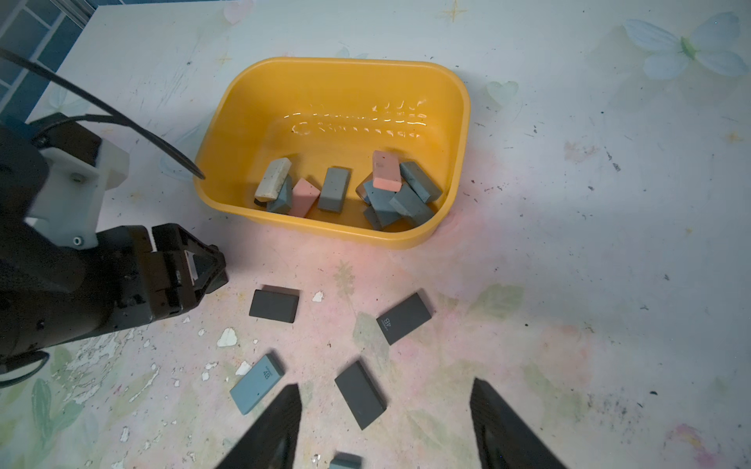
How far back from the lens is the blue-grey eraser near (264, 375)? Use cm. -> 24.2 cm
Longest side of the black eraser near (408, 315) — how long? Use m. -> 0.044 m
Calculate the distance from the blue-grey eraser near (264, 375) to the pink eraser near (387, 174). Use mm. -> 205 mm
